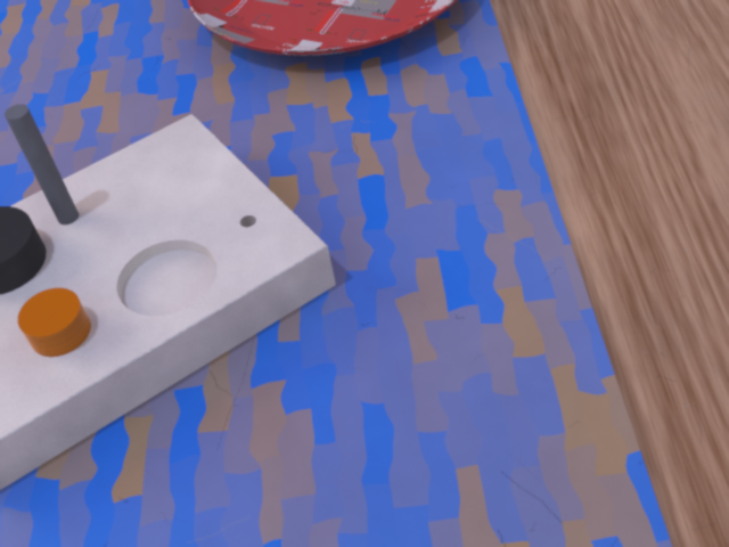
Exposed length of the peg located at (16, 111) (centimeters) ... 6
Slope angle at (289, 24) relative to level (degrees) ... 0
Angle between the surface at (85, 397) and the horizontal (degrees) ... 89
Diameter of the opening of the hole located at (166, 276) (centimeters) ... 4
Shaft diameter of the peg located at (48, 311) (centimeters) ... 2
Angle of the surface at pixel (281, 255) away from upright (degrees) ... 90
